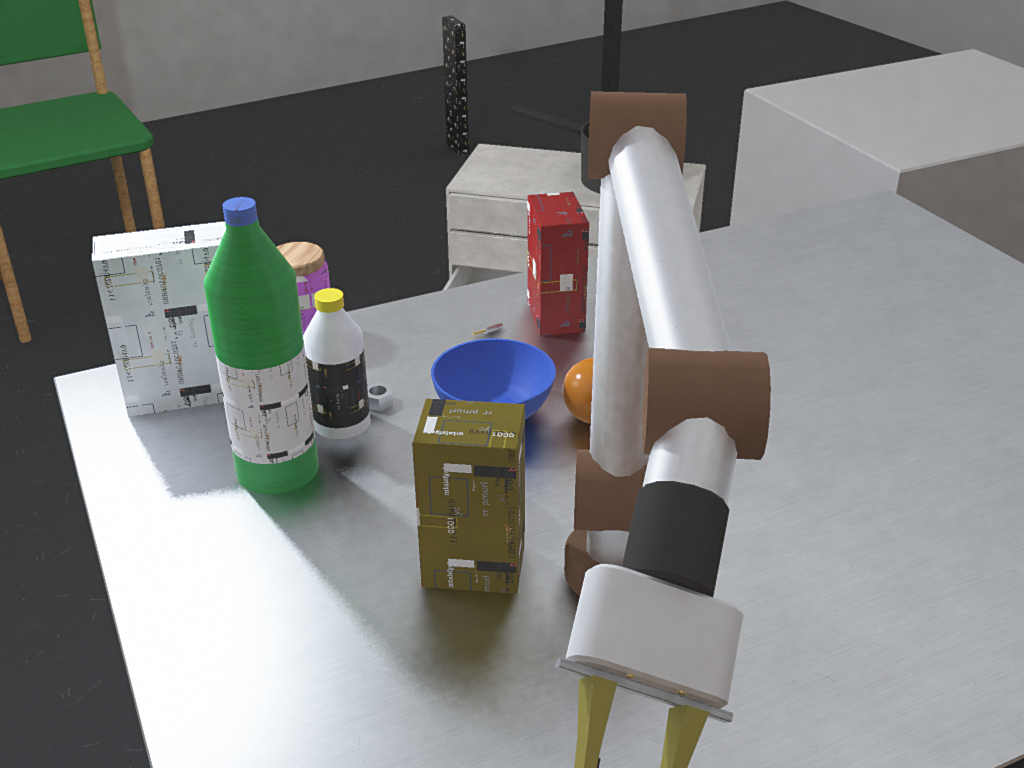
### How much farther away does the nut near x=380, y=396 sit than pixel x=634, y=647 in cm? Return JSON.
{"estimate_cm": 64.2}

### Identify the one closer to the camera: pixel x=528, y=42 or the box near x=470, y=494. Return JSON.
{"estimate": "box near x=470, y=494"}

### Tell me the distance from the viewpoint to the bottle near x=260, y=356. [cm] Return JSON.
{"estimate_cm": 112.3}

